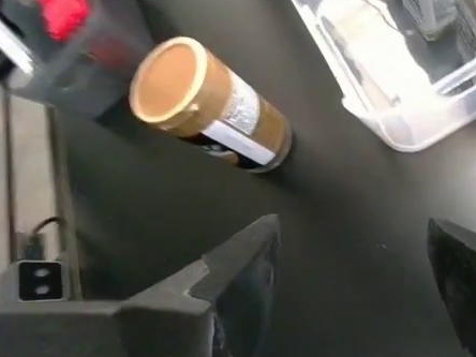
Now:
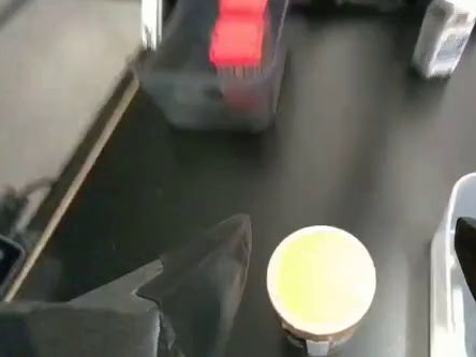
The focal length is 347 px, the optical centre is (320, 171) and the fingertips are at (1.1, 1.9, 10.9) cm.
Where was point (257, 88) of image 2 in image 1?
[104, 27]
